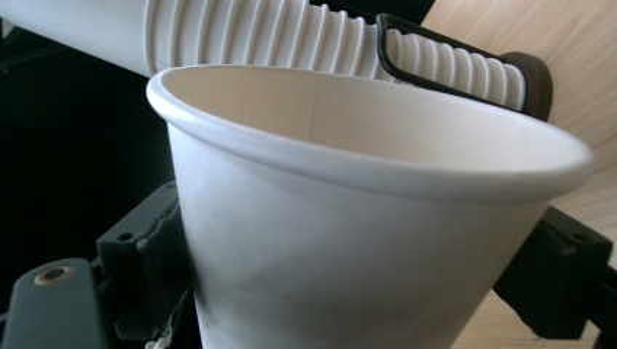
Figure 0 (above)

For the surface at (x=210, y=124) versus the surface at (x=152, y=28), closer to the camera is the surface at (x=210, y=124).
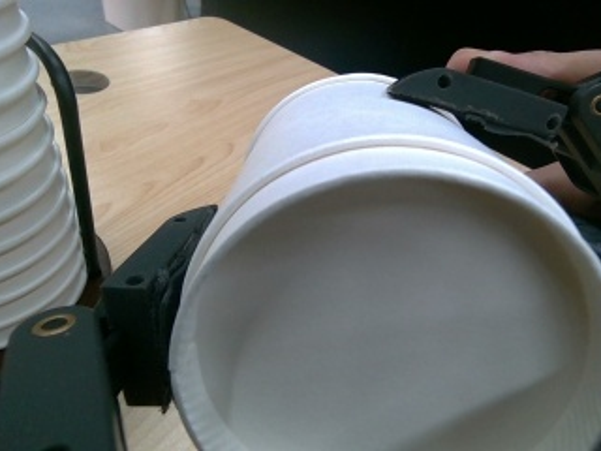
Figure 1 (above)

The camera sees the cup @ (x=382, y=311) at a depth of 0.073 meters.
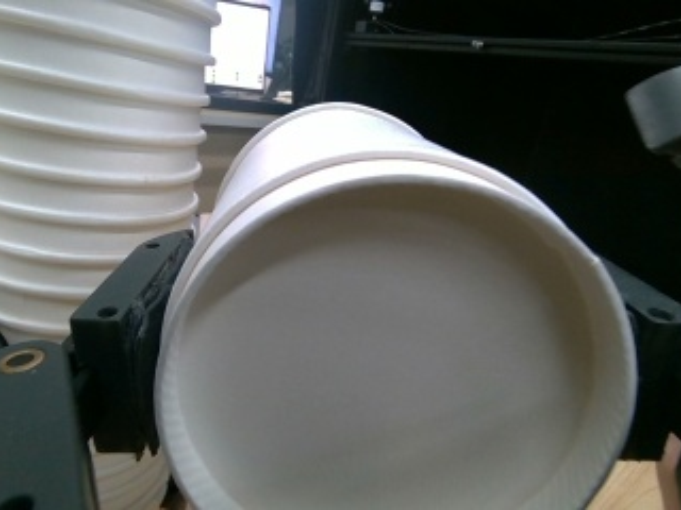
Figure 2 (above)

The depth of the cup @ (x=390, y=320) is 0.076 meters.
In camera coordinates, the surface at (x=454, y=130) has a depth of 1.321 meters.
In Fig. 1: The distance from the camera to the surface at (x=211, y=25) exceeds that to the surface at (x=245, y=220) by 0.497 meters.
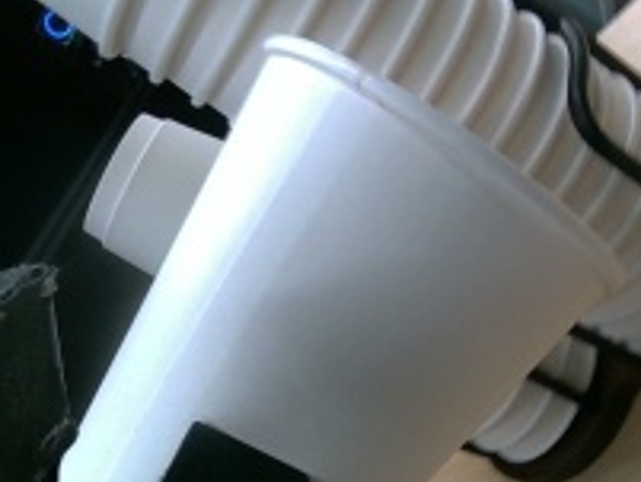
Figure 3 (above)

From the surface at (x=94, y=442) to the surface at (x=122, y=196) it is 0.166 meters.
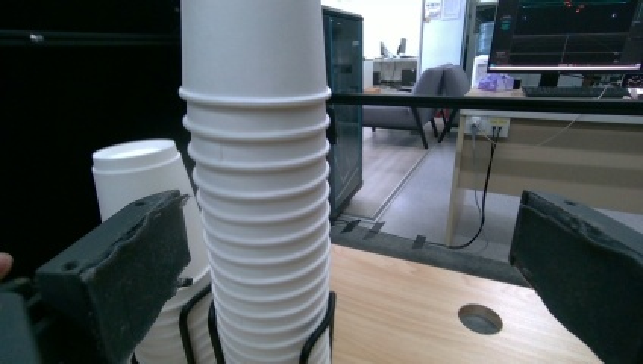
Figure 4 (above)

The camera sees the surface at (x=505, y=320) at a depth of 0.396 meters.
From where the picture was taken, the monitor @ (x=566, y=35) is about 1.455 meters away.
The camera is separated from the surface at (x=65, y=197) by 1.048 meters.
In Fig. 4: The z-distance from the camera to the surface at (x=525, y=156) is 1.386 meters.
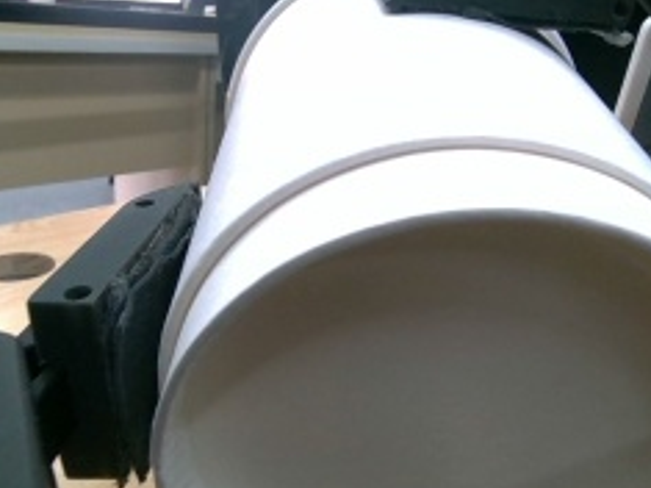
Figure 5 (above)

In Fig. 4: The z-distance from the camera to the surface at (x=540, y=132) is 1.330 meters.
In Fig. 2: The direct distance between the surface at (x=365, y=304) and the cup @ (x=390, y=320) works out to 0.005 meters.
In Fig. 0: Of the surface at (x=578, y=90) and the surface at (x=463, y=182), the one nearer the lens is the surface at (x=463, y=182).
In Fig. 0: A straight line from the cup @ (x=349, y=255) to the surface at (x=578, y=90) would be 0.235 meters long.
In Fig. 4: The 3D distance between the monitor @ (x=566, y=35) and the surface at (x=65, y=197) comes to 2.076 meters.
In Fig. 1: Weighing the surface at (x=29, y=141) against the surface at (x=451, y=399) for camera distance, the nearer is the surface at (x=451, y=399).
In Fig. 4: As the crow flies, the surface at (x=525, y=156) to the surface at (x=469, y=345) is 1.271 meters.
